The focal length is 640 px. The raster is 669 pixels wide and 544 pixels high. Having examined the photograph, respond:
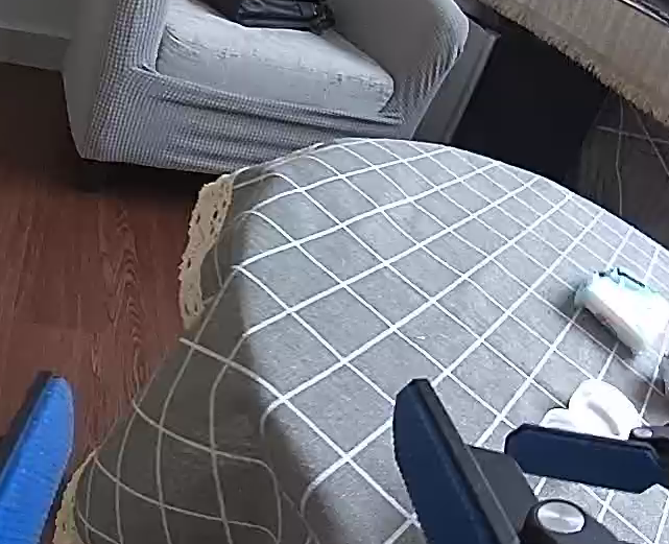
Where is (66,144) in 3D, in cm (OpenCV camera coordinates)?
(-57.1, -27.1, 127.0)

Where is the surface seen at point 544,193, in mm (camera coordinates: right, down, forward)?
(183, -64, 532)

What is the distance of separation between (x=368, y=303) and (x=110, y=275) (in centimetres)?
81.4

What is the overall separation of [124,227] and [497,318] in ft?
3.04

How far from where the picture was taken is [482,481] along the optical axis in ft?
0.31

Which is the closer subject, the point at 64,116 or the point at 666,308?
the point at 666,308

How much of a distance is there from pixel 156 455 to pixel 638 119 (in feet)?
5.87

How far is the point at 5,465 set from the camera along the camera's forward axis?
0.09 m

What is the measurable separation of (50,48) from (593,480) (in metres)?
1.65

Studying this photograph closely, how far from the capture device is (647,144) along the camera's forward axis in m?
1.65

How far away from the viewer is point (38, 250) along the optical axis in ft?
3.26

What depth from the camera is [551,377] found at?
0.31m

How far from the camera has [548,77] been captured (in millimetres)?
1667

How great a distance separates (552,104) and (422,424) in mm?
1794

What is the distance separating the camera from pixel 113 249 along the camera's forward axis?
3.510ft

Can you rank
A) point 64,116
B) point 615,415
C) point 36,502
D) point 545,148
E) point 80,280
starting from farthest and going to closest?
point 545,148 > point 64,116 > point 80,280 > point 615,415 > point 36,502

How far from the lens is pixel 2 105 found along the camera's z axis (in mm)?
1303

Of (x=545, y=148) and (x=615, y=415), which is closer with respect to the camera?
(x=615, y=415)

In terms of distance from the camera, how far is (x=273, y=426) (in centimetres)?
22.4

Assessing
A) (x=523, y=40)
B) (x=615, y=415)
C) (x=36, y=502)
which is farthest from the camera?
(x=523, y=40)

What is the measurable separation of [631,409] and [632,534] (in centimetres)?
8.8

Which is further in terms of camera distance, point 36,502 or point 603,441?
point 603,441

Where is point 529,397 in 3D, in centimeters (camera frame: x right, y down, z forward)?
(9.4, 6.0, 29.3)
